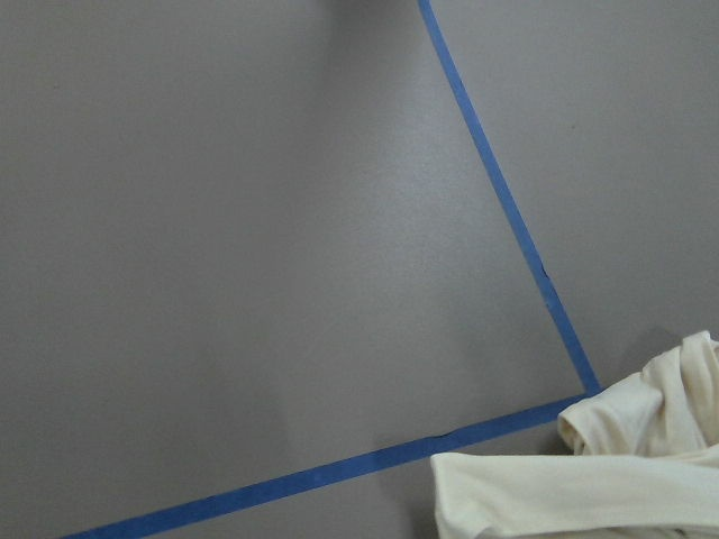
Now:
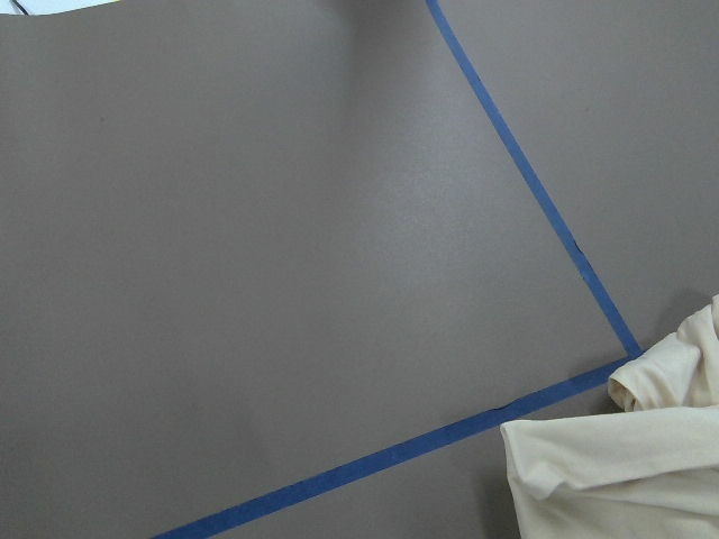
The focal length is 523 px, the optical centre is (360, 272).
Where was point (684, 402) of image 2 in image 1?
[638, 449]
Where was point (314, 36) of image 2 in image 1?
[293, 24]
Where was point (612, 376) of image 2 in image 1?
[562, 414]
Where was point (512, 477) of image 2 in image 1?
[439, 514]
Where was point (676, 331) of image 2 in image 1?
[641, 371]
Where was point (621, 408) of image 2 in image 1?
[571, 449]
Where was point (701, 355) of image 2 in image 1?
[663, 399]
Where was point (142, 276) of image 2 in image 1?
[73, 260]
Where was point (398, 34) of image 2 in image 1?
[382, 29]
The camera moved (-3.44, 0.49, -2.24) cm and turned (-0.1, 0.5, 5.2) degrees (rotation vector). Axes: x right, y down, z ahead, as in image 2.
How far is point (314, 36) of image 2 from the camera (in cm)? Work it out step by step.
In image 1: (293, 24)
Lens distortion: small
Corrected for the turn = (293, 24) rotated by (0.1, -0.5, -5.2) degrees = (266, 30)
Parallax in x = 266 - 314 = -48 px
Pixels from centre = 266 - 360 = -94 px
Depth = (focal length · move right - pixels from centre · move ahead) / parallax = (523 · (-3.44) - (-94) · (-2.24)) / (-48) = (-1799.12 - 210.56) / (-48) = -2009.68 / (-48) = 41.9 cm
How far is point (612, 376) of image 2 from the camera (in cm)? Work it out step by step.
In image 1: (562, 414)
Lens distortion: small
Corrected for the turn = (562, 414) rotated by (0.1, -0.5, -5.2) degrees = (569, 394)
Parallax in x = 569 - 612 = -43 px
Pixels from centre = 569 - 360 = 209 px
Depth = (focal length · move right - pixels from centre · move ahead) / parallax = (523 · (-3.44) - 209 · (-2.24)) / (-43) = (-1799.12 - (-468.16)) / (-43) = -1330.96 / (-43) = 31.0 cm
